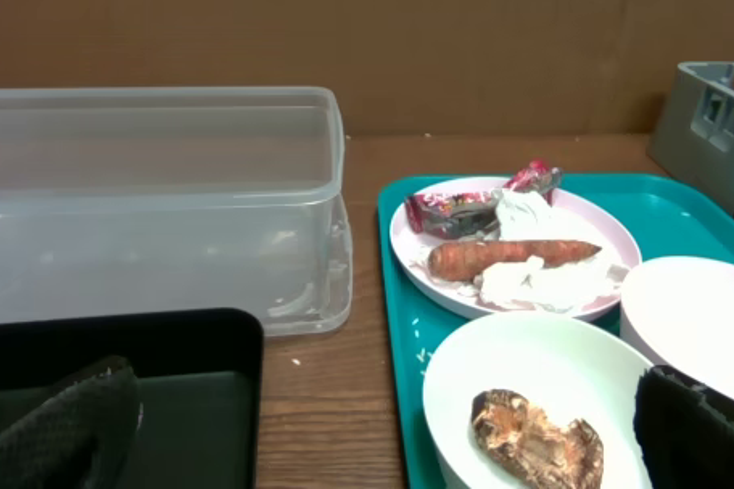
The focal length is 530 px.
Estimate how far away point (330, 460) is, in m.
0.265
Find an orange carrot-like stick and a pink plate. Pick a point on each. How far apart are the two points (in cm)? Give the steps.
Orange carrot-like stick: at (461, 258), depth ≈ 36.0 cm
Pink plate: at (411, 245), depth ≈ 40.6 cm
Gap in the image plane ≈ 3.3 cm
Depth gap = 40.6 - 36.0 = 4.6 cm
Total distance = sqrt(gap in the image plane^2 + depth gap^2) = sqrt(3.3^2 + 4.6^2) = 5.7 cm
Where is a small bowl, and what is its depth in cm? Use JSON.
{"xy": [718, 322], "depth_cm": 32.1}
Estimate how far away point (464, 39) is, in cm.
57.0
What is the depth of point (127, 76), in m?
0.563
